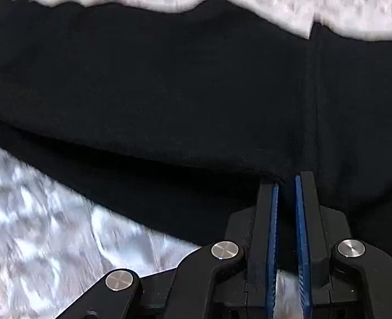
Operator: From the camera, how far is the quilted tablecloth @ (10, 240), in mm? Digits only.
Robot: 175
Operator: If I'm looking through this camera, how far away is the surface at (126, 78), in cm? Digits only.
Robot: 20.8
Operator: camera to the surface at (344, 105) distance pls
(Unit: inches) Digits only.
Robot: 6.8
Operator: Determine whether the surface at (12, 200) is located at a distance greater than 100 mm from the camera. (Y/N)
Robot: Y
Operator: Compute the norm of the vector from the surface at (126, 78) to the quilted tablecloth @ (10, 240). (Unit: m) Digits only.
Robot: 0.123
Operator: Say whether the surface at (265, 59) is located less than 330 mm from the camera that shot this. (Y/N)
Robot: Y
